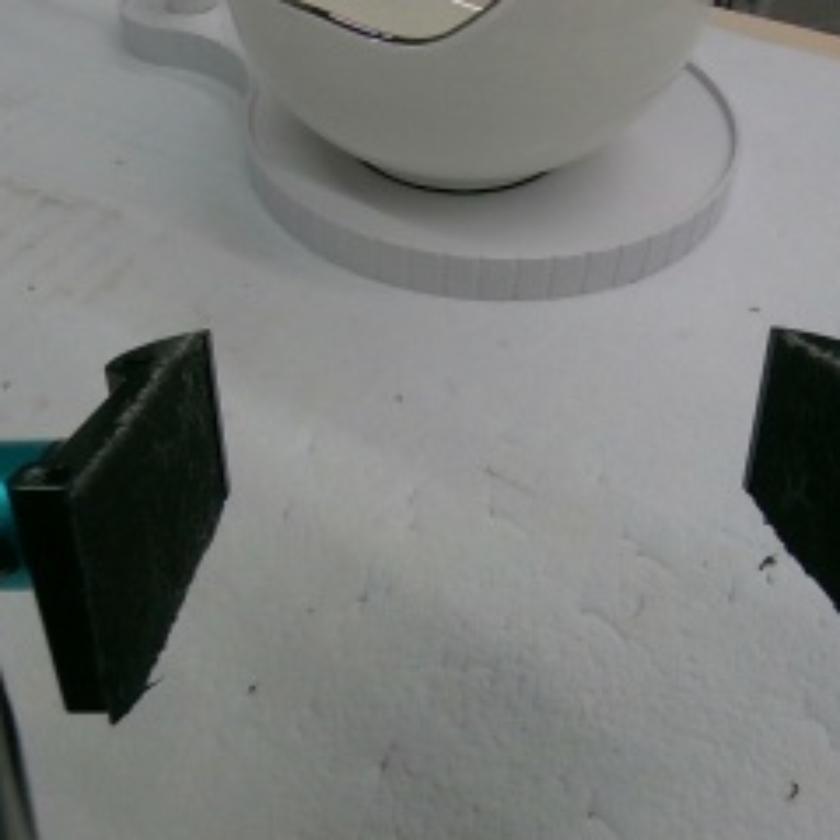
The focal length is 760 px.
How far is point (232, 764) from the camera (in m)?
0.136
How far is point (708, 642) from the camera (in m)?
0.152
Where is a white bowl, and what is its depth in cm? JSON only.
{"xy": [467, 92], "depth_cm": 18.0}
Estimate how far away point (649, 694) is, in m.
0.145
